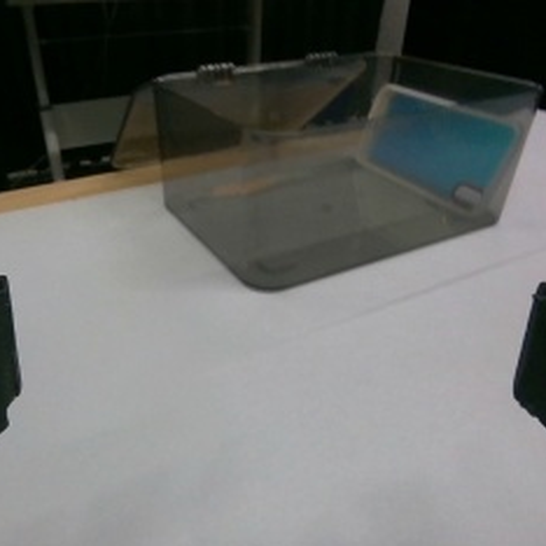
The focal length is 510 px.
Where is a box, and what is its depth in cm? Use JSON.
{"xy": [337, 157], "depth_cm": 27.6}
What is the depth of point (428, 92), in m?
0.415
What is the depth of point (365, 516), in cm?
18.4
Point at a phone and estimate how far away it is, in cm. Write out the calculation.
Pixel: (439, 145)
Edge pixels: (419, 192), (454, 101)
Apparent size = √((454 - 419)² + (192 - 101)²) = 97 px
Physical size ≈ 5.7 cm
Distance from the camera = focal length · physical size / apparent size = 510 · 5.7 / 97 = 30.0 cm
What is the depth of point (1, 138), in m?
1.574
